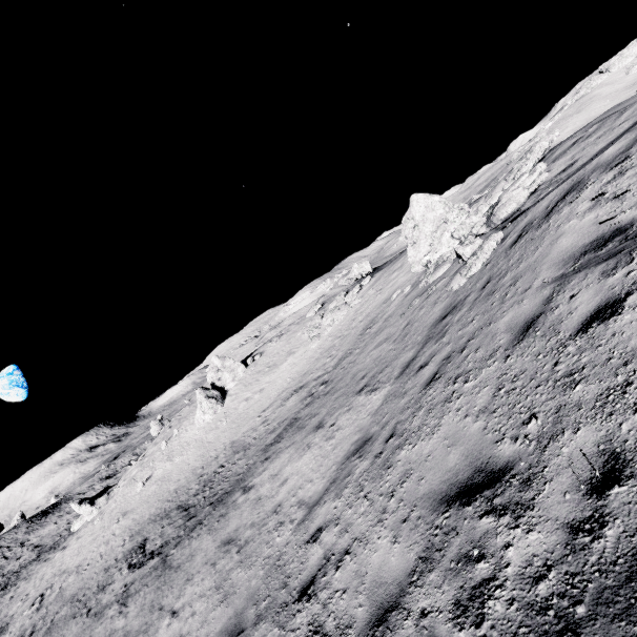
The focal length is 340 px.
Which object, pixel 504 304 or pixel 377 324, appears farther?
pixel 377 324

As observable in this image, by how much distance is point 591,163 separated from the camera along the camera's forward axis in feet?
23.7

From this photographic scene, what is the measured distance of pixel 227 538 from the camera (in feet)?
35.0

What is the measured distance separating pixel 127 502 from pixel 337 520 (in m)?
26.0

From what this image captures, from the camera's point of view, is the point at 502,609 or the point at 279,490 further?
the point at 279,490

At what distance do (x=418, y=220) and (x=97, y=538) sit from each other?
2961 centimetres

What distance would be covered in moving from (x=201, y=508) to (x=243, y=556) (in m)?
8.38

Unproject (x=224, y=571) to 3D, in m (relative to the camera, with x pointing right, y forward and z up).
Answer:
(-2.50, 9.01, -6.72)

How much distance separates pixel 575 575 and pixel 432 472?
7.59ft

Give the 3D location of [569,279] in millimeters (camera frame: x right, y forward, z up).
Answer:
(3714, 5001, 583)

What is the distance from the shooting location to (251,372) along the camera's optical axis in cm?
3016

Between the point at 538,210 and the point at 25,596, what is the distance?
3929cm

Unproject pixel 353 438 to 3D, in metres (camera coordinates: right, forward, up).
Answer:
(0.90, 8.64, -3.08)

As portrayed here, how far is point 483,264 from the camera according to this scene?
30.1 feet

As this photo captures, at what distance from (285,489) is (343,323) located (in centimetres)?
1465

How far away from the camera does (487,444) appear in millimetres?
4205

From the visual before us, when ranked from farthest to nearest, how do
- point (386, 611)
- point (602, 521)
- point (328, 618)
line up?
point (328, 618), point (386, 611), point (602, 521)

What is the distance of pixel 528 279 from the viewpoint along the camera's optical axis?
6145mm

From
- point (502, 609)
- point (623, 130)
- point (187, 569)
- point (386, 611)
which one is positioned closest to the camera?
point (502, 609)

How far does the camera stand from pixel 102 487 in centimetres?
4882

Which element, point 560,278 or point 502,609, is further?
point 560,278

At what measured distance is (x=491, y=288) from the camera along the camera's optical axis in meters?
7.47

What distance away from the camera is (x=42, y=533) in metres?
43.1
